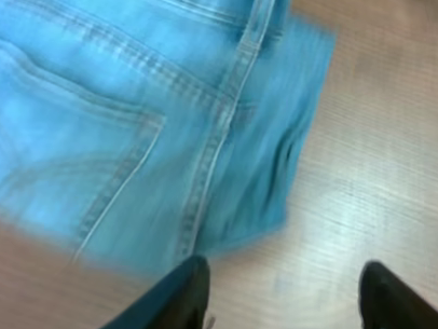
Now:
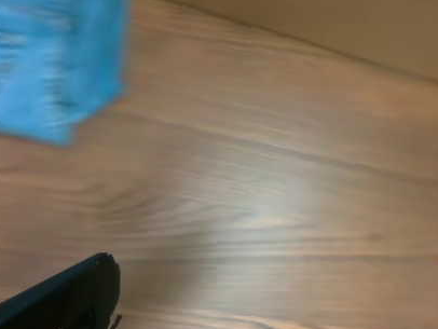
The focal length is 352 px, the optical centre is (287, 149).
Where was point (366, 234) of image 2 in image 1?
out of view
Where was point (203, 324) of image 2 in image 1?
out of view
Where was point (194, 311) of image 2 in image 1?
out of view
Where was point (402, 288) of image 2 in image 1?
out of view
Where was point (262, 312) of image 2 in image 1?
out of view
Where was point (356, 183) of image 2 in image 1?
out of view
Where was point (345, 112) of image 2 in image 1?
out of view
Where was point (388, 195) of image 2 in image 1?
out of view
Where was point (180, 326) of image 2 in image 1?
out of view
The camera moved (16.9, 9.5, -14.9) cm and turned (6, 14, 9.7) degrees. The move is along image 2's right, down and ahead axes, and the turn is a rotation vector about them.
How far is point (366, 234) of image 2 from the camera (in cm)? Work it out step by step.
Same point in image 1: out of view, so can't triangulate
Estimated depth ≈ 47.7 cm
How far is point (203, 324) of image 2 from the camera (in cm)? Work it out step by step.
Same point in image 1: out of view, so can't triangulate
Estimated depth ≈ 39.9 cm
